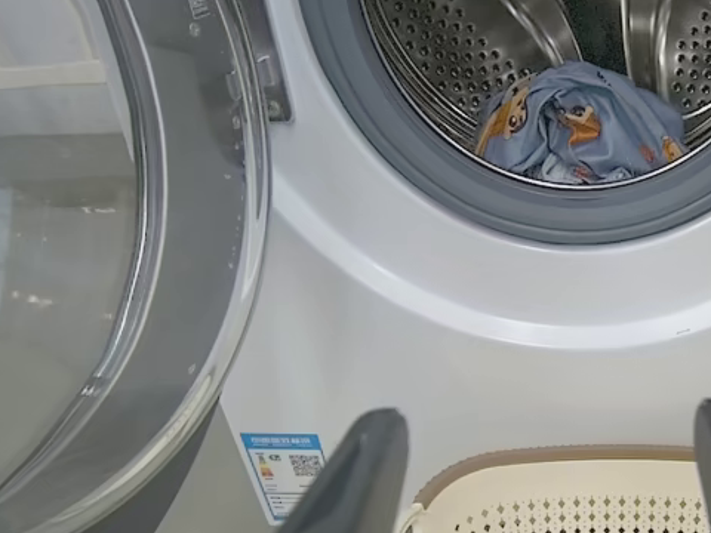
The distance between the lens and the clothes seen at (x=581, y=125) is fifty-six centimetres.
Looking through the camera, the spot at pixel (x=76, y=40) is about thirty-five centimetres away.
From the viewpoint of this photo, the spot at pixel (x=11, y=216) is thirty-three centimetres away.
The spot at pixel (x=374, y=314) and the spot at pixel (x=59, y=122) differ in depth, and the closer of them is the spot at pixel (x=59, y=122).
